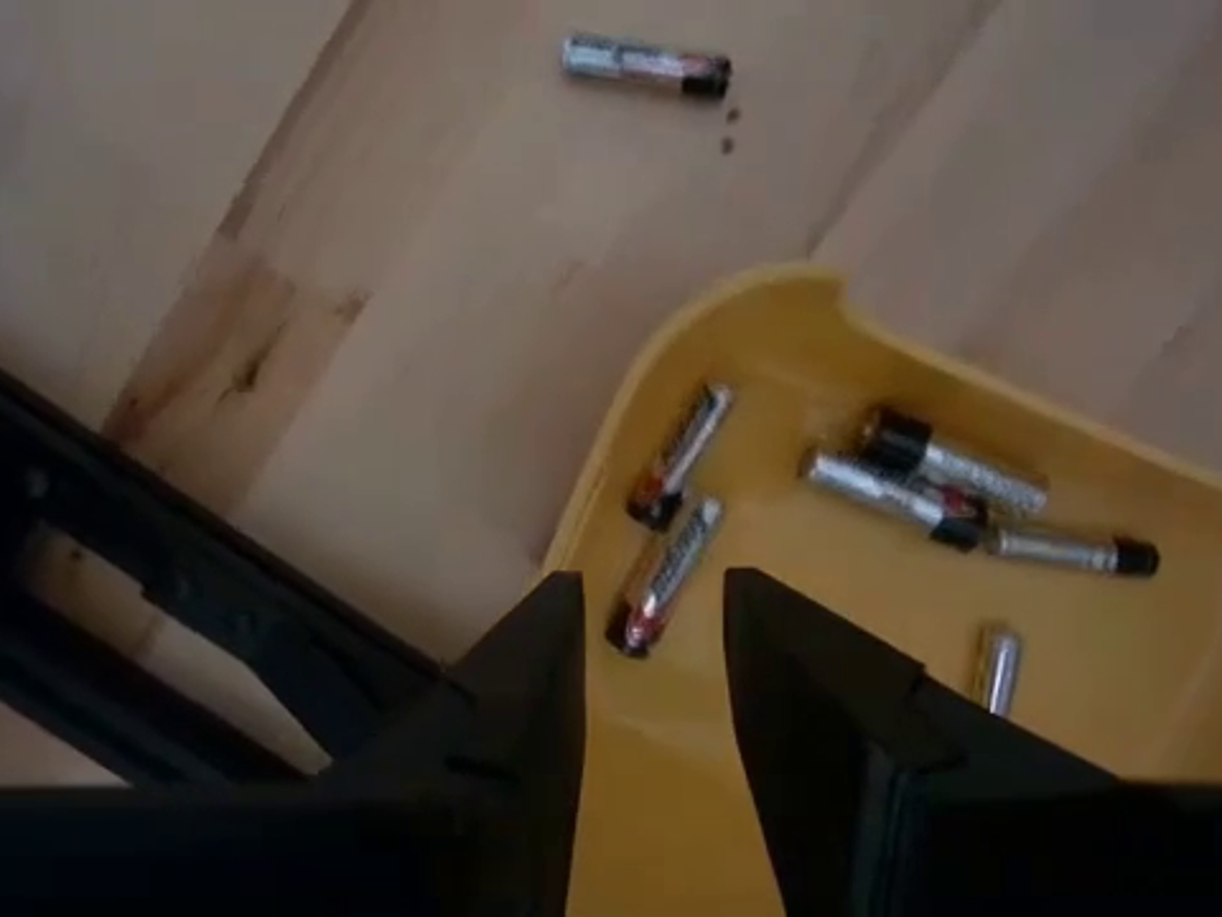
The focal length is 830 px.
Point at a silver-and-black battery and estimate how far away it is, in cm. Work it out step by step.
Pixel: (950, 513)
Endpoints: (806, 460), (984, 531)
Size in the image = √((984 - 806)² + (531 - 460)²) = 192 px
True size ≈ 5.0 cm
Distance from the camera = focal length · true size / size in the image = 830 · 5.0 / 192 = 21.6 cm
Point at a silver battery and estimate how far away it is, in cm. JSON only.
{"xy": [1001, 640], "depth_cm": 22.9}
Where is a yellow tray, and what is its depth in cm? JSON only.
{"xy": [1200, 671], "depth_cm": 23.0}
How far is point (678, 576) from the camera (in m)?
0.226
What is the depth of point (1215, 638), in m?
0.228
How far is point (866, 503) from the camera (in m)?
0.218
